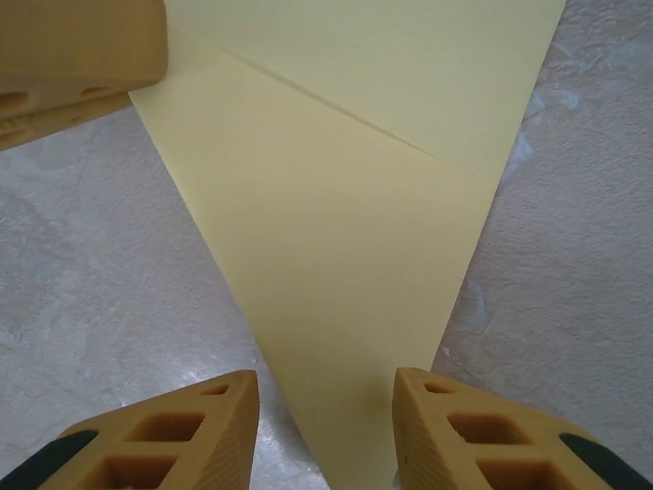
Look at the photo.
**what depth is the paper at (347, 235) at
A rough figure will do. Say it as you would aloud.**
eleven centimetres

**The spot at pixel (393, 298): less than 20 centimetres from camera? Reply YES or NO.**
YES

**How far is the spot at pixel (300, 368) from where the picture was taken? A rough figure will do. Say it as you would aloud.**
eleven centimetres

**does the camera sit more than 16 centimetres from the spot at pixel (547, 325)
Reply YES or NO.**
NO

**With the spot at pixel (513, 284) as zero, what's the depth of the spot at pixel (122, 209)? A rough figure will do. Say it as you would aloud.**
three centimetres

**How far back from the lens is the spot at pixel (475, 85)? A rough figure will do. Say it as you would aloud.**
ten centimetres

